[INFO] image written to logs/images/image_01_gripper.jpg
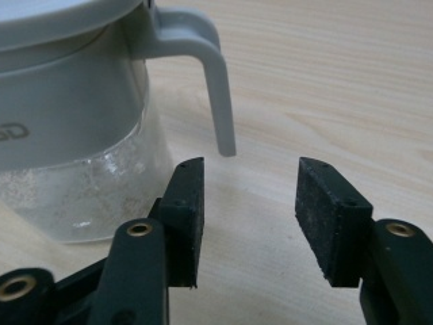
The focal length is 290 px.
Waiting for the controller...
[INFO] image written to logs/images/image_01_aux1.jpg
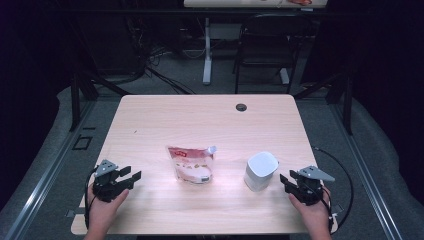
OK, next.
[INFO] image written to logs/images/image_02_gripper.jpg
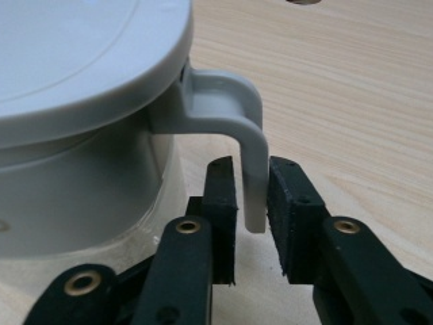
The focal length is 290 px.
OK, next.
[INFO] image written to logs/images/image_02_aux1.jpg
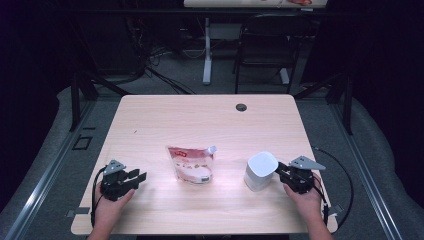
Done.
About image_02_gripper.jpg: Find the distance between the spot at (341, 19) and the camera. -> 31.2 cm
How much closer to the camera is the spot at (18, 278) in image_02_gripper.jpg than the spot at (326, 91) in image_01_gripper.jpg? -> 7.9 cm
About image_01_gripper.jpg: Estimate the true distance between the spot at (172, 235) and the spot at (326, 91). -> 19.1 cm
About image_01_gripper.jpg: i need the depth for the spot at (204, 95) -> 22.3 cm
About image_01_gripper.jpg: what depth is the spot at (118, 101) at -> 9.8 cm
